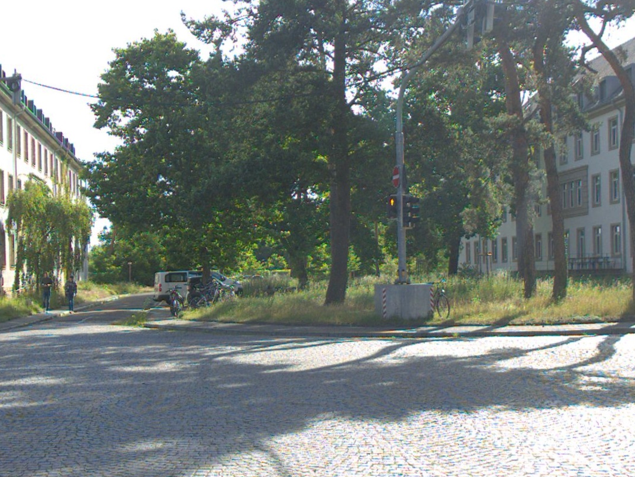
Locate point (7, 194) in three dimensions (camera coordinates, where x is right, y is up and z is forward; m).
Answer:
(-18.79, 2.52, 57.61)

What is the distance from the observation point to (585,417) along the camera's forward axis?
10.0m

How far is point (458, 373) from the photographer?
47.6 ft

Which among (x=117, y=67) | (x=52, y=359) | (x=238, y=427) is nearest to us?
(x=238, y=427)

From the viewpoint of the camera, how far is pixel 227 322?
29.9 m

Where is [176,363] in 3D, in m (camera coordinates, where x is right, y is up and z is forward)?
(-2.45, -2.07, 16.59)

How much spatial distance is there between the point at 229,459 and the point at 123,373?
764cm

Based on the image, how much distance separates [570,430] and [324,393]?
3.76 m

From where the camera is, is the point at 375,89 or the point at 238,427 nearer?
the point at 238,427

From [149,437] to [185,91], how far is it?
39416 mm

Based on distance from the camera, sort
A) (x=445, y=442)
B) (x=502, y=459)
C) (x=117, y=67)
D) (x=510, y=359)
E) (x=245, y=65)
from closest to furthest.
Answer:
(x=502, y=459) → (x=445, y=442) → (x=510, y=359) → (x=245, y=65) → (x=117, y=67)

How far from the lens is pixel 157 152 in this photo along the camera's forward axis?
4378cm

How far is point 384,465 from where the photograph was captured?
25.2ft

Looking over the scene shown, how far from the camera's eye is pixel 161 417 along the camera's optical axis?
10179mm

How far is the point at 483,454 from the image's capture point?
26.3 feet

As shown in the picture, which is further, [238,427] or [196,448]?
[238,427]

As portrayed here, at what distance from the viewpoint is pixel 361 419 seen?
33.0 ft

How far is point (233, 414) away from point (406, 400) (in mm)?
2265

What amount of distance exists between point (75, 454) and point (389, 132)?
83.1 ft

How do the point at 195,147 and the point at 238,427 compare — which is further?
the point at 195,147

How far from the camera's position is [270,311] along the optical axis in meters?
29.9

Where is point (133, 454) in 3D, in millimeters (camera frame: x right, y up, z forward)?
(-1562, -1747, 8058)

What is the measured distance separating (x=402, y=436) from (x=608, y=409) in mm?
2932
